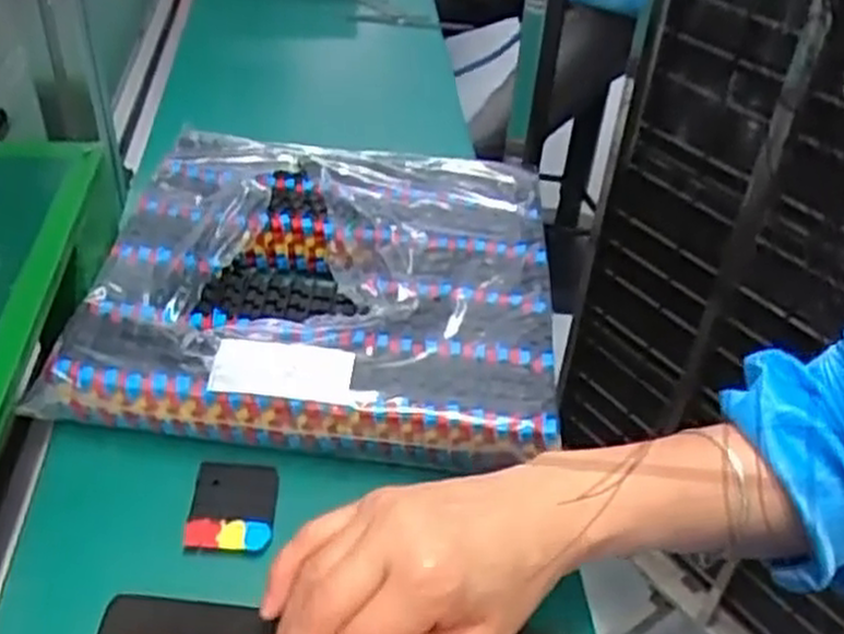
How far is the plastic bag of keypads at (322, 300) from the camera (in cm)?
57.5
